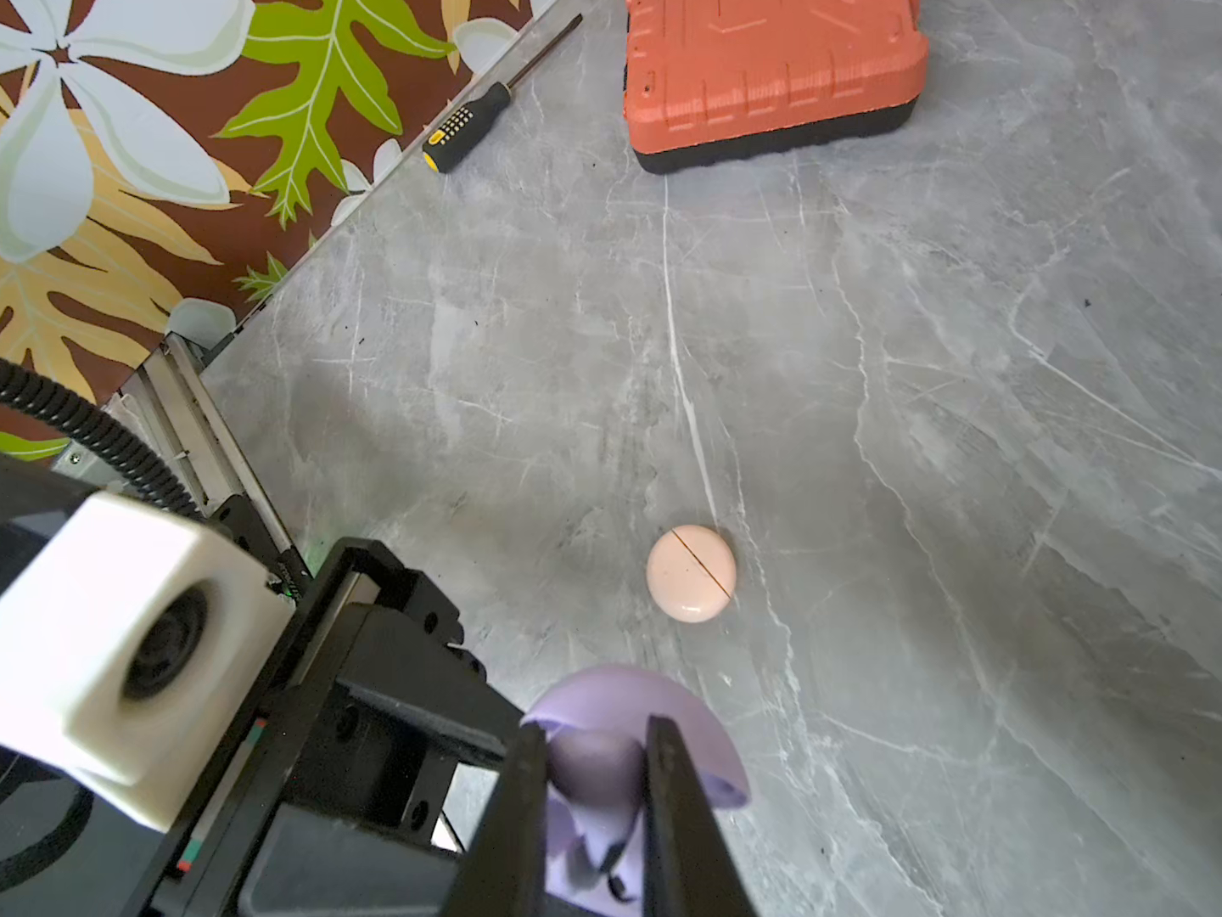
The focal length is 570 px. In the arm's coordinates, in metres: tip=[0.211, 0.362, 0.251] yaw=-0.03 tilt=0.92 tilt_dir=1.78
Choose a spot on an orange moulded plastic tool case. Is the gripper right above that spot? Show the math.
Orange moulded plastic tool case: pixel (776, 43)
Spot straight below the gripper: (590, 755)
Error right in the picture: about 0.076 m
Error up in the picture: about 0.375 m
Picture right, in the arm's axes = (cos(yaw), sin(yaw)) = (cos(-0.03), sin(-0.03)) = (1.000, -0.030)
Picture up, in the arm's axes = (-sin(yaw), cos(yaw)) = (0.030, 1.000)
Move = error right * picture right + error up * picture up = 0.076 * (1.000, -0.030) + 0.375 * (0.030, 1.000) = (0.087, 0.373) m
Goal = tip + move = (0.211, 0.362) + (0.087, 0.373) = (0.298, 0.735) m
Distance to move = sqrt(0.087^2 + 0.373^2) = 0.383 m
Lined up (within 0.02 m)? 0.383 >= 0.02, so no
